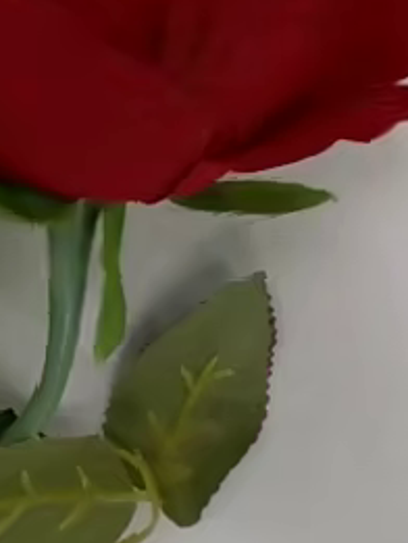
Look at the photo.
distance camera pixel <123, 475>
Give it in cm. Approx. 16.2 centimeters
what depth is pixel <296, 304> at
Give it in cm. Approx. 15.2 centimeters
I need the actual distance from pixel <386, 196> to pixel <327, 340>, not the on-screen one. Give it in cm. Approx. 3.0 centimeters
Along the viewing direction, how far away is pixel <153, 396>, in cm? Approx. 15.8 centimeters
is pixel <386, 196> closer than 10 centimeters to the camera No
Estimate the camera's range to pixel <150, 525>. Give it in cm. Approx. 16.5 centimeters
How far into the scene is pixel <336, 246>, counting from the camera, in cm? Approx. 14.8 centimeters
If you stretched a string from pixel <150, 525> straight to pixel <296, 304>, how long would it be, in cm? Approx. 5.5 centimeters
